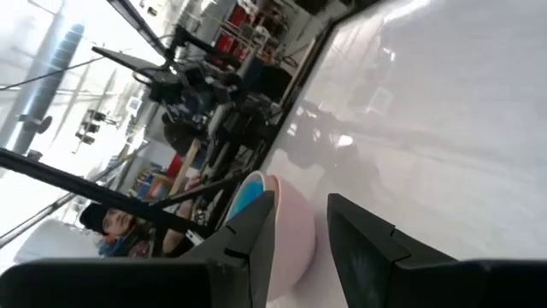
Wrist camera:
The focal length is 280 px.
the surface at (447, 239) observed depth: 200 mm
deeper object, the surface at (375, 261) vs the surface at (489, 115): the surface at (489, 115)
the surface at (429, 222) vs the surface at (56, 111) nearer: the surface at (429, 222)
